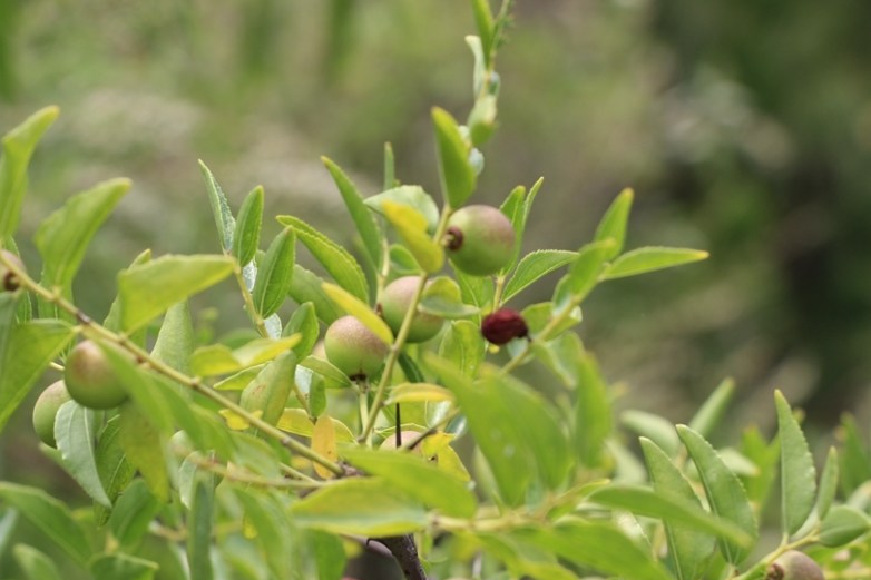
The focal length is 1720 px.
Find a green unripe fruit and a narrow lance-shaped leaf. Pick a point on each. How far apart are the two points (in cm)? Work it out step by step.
Green unripe fruit: pixel (480, 239), depth ~ 44.4 cm
Narrow lance-shaped leaf: pixel (794, 469), depth ~ 51.7 cm
Offset in the image plane ~ 12.0 cm
Depth offset = 51.7 - 44.4 = 7.3 cm
Straight-line distance = sqrt(offset in the image plane**2 + depth offset**2) = sqrt(12.0**2 + 7.3**2) = 14.0 cm
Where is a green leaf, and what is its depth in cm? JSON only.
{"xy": [3, 364], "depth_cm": 43.6}
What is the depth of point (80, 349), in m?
0.437
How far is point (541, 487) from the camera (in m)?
0.418
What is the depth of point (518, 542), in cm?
41.4
